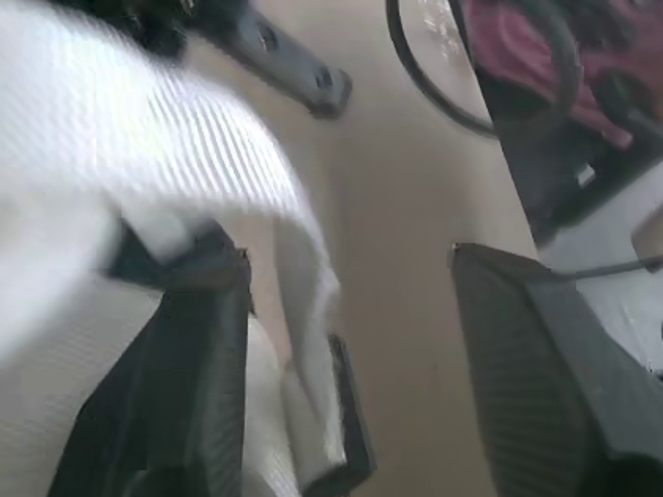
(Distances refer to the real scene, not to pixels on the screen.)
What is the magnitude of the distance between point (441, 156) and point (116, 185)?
0.237 m

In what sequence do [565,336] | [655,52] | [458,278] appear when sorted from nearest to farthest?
[565,336] < [458,278] < [655,52]

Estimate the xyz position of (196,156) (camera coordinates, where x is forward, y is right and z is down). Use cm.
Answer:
(8.2, -1.8, -1.2)

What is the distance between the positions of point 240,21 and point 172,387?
9.3cm

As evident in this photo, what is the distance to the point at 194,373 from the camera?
2.57 inches

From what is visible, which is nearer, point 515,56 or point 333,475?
point 333,475

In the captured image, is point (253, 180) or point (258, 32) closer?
point (253, 180)

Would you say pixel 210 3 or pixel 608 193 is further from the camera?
pixel 608 193

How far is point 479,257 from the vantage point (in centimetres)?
9.2

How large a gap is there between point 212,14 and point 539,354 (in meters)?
0.098

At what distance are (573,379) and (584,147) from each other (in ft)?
2.938

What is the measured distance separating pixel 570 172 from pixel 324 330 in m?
0.871

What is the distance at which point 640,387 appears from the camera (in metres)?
0.064

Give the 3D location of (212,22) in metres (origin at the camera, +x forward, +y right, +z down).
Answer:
(0.130, -0.025, -0.048)

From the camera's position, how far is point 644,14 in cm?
79.9

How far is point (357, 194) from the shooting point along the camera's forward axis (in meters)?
0.252

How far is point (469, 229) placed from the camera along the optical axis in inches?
10.90

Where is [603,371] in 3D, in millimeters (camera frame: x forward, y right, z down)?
(64, 28, 12)

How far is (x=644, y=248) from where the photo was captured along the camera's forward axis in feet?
3.375

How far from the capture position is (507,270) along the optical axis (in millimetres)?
82

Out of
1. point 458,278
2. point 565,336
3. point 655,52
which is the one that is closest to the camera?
point 565,336

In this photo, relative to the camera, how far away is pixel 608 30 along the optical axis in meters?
0.824

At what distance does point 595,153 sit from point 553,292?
0.892 m
